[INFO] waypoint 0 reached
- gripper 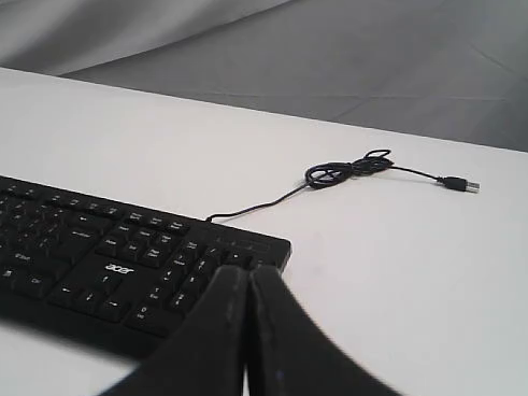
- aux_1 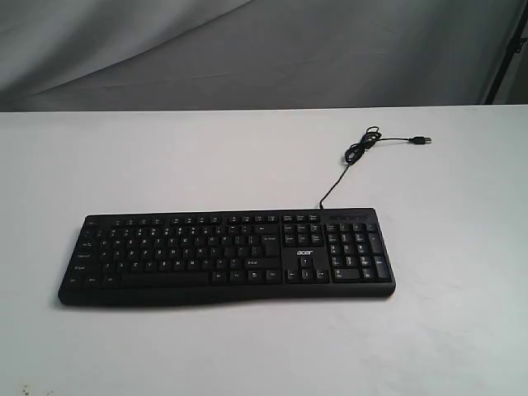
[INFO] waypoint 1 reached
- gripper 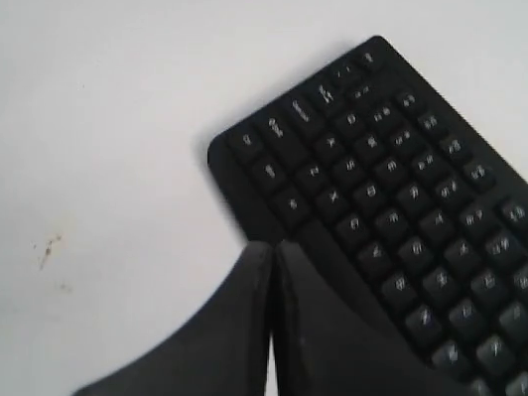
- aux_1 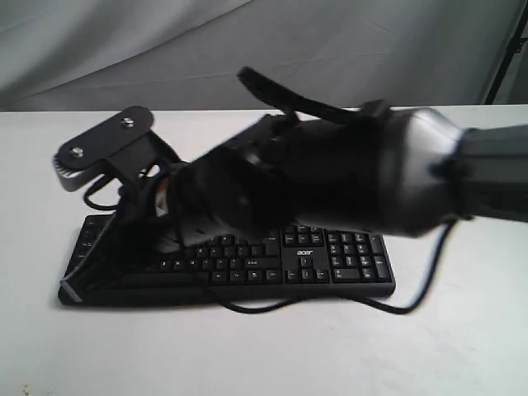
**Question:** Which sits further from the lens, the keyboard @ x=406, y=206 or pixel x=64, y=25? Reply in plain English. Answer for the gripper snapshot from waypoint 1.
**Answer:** Pixel x=64, y=25, I'd say.

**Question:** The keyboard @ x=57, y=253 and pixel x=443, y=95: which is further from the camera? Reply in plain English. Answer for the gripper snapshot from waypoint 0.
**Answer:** pixel x=443, y=95

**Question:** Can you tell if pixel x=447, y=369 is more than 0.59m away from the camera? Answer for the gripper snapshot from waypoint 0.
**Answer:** No

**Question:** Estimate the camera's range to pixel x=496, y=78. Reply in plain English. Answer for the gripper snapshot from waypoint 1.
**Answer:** That's 0.319m.

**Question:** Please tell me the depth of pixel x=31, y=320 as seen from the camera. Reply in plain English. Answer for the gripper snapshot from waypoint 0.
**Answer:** Estimated at 0.355m.

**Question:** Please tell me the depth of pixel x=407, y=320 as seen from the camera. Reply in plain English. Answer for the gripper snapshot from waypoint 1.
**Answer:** Depth: 0.248m.

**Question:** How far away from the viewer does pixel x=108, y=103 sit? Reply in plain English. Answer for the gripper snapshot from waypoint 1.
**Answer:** Depth: 0.332m.

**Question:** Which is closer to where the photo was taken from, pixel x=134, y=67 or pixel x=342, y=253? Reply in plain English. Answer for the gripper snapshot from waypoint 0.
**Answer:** Pixel x=342, y=253, by the look of it.

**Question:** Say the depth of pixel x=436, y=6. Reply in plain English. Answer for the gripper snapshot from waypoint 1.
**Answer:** About 0.344m from the camera.

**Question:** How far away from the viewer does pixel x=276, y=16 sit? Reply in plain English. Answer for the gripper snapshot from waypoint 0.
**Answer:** Somewhere near 1.036m.

